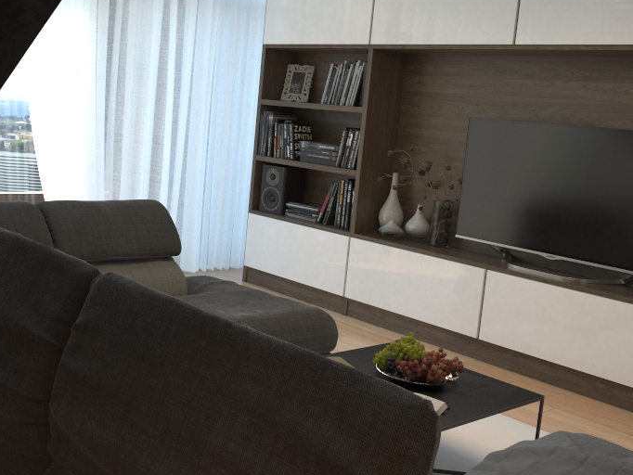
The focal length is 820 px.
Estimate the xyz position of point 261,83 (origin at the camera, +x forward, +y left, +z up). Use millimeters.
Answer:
(5733, 388, 1085)

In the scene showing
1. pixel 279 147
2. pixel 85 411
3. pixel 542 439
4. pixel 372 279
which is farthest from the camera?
pixel 279 147

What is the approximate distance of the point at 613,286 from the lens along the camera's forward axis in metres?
4.22

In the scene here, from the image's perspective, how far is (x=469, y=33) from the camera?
448 cm

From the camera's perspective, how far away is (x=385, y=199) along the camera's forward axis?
17.5 ft

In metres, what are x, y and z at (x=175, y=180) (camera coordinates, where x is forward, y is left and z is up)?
(5.76, 0.99, 0.40)

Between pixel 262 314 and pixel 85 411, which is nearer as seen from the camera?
pixel 85 411

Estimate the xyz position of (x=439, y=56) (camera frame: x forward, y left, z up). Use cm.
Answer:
(503, -75, 111)

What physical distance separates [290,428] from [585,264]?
3833mm

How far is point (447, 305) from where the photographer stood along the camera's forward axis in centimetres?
466

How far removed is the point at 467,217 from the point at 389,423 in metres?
4.05

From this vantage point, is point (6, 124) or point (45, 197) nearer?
point (45, 197)

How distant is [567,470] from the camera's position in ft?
6.80

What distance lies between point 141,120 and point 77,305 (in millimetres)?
4386

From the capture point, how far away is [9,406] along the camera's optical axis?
1.30m

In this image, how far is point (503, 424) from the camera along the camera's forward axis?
358 centimetres

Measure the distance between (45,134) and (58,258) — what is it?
3.82 meters

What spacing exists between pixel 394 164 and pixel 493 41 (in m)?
1.18

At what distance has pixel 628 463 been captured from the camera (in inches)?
82.4

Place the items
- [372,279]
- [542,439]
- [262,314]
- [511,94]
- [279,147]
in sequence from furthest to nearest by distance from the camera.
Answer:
1. [279,147]
2. [372,279]
3. [511,94]
4. [262,314]
5. [542,439]

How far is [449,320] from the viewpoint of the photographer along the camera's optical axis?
4.65 metres

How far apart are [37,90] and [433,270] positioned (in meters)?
2.59
